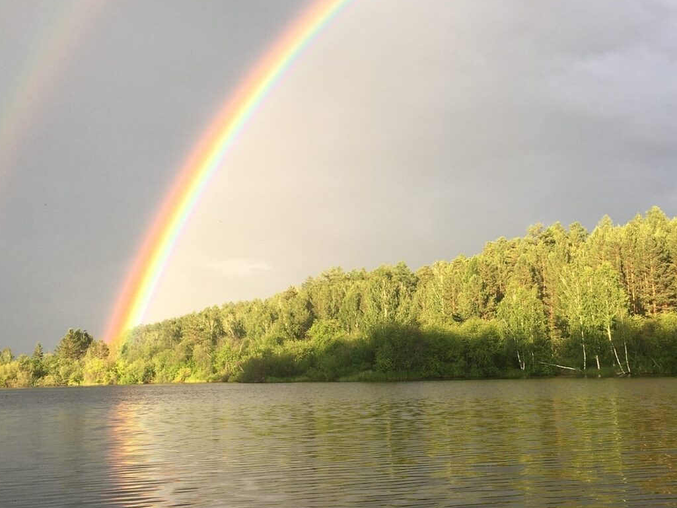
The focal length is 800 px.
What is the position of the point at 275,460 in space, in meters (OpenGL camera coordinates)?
(-2.81, -9.31, -36.75)

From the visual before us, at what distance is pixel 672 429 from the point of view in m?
42.4

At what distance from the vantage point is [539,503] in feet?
73.6

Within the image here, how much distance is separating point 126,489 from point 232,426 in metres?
32.0

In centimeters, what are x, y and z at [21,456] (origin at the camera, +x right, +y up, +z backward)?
(-1710, -1094, -4484)

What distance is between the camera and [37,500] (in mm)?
28230

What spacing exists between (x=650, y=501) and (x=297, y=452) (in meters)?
21.2

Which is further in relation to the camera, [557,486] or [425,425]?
[425,425]

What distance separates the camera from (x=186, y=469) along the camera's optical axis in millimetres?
35416

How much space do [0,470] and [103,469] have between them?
5254mm

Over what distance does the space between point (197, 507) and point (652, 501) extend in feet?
43.4

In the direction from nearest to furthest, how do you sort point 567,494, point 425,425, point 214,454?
point 567,494, point 214,454, point 425,425

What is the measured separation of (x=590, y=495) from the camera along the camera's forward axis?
921 inches

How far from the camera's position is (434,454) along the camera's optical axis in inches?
1417

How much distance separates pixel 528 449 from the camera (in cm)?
3572

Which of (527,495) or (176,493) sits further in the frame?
(176,493)

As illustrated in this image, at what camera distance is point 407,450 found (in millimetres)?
38208

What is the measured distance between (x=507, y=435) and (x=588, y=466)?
13.9m

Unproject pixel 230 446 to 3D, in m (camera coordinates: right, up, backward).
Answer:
(-5.91, -10.64, -45.27)

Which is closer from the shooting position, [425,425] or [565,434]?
[565,434]

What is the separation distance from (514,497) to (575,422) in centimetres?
2769

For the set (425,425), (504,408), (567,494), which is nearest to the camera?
(567,494)

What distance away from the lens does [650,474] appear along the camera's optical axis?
26531 mm
